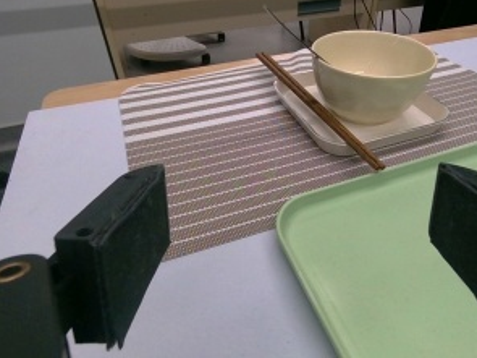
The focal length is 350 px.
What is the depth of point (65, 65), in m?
1.283
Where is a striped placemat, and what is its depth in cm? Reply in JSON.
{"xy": [209, 125], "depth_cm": 36.6}
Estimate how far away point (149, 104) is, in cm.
40.2
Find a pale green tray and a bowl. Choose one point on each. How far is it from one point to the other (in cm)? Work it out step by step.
Pale green tray: at (398, 308), depth ≈ 20.8 cm
Bowl: at (363, 75), depth ≈ 30.3 cm
Difference across the image ≈ 16.2 cm
Depth difference = 30.3 - 20.8 = 9.5 cm
Straight-line distance = √(difference across the image² + depth difference²) = √(16.2² + 9.5²) = 18.8 cm
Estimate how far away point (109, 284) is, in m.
0.066
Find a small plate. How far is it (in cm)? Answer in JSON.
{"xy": [416, 123], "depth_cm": 36.1}
